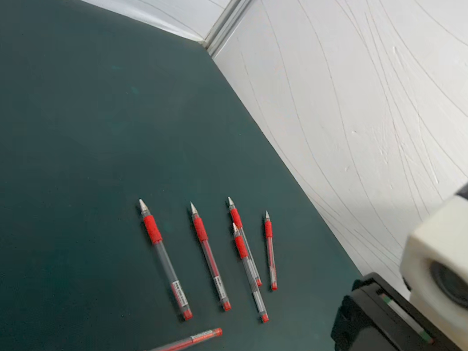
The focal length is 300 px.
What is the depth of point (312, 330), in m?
0.432
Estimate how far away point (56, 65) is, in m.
0.356
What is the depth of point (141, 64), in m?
0.487
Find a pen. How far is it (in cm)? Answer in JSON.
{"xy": [150, 226], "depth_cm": 32.1}
